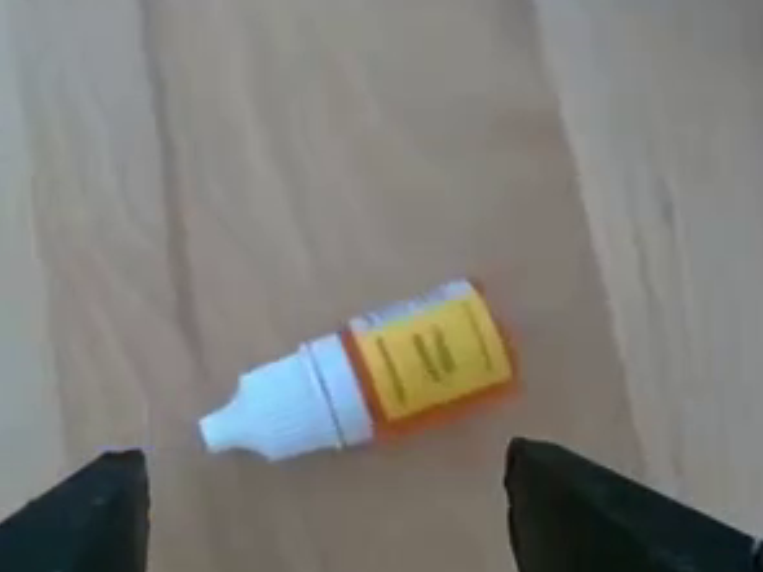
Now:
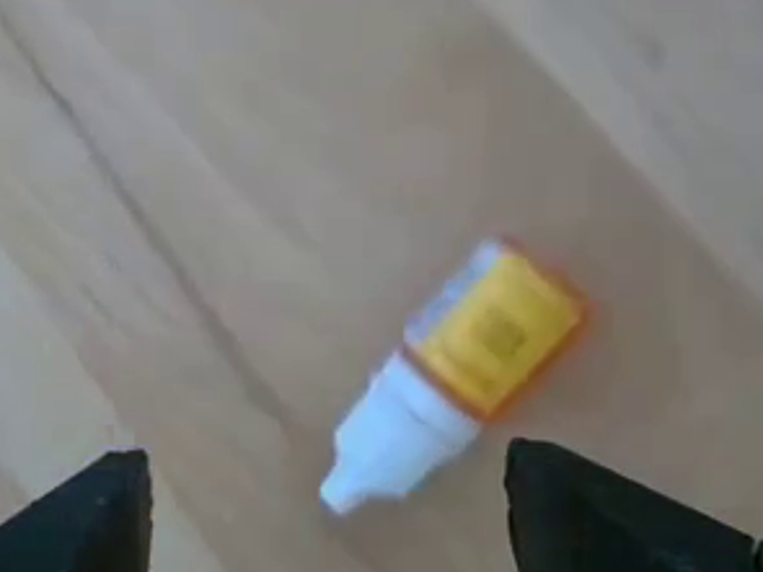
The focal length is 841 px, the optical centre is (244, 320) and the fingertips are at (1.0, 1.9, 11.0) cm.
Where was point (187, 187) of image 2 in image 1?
[216, 101]
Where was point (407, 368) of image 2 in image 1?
[339, 349]
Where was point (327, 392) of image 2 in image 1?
[249, 340]
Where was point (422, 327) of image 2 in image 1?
[371, 321]
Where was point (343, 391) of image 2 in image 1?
[265, 346]
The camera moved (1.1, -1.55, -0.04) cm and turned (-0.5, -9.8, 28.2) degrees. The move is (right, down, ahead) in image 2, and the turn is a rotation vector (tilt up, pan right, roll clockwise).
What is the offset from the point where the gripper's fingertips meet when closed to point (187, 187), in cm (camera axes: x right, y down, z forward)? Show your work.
Same point in image 1: (216, 101)
Lens distortion: small
Corrected for the turn = (216, 101) rotated by (0.5, 9.8, -28.2) degrees = (252, 98)
Shift in y = 98 - 187 = -89 px
Pixels from centre = 98 - 320 = -222 px
Depth = (focal length * move down - pixels from centre * move ahead) / shift = (841 * (-1.55) - (-222) * (-0.04)) / (-89) = (-1303.55 - 8.88) / (-89) = -1312.43 / (-89) = 14.7 cm
Right of the camera = (x - centre x) * depth / focal length = (187 - 244) * 14.7 / 841 = -1.0 cm
Down from the camera = (y - centre y) * depth / focal length = (187 - 320) * 14.7 / 841 = -2.3 cm
From the fingertips = (right, down, depth) - fingertips = (-1.0, -2.3, 14.7) - (1.0, 1.9, 11.0) = (-2.0, -4.2, 3.7) cm
Between the fingers? no
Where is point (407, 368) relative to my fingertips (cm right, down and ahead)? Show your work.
Same point in image 1: (339, 349)
Lens distortion: small
Corrected for the turn = (339, 349) rotated by (0.5, 9.8, -28.2) degrees = (484, 257)
Shift in y = 257 - 368 = -111 px
Pixels from centre = 257 - 320 = -63 px
Depth = (focal length * move down - pixels from centre * move ahead) / shift = (841 * (-1.55) - (-63) * (-0.04)) / (-111) = (-1303.55 - 2.52) / (-111) = -1306.07 / (-111) = 11.8 cm
Right of the camera = (x - centre x) * depth / focal length = (407 - 244) * 11.8 / 841 = 2.3 cm
Down from the camera = (y - centre y) * depth / focal length = (368 - 320) * 11.8 / 841 = 0.7 cm
From the fingertips = (right, down, depth) - fingertips = (2.3, 0.7, 11.8) - (1.0, 1.9, 11.0) = (1.3, -1.2, 0.8) cm
Between the fingers? maybe
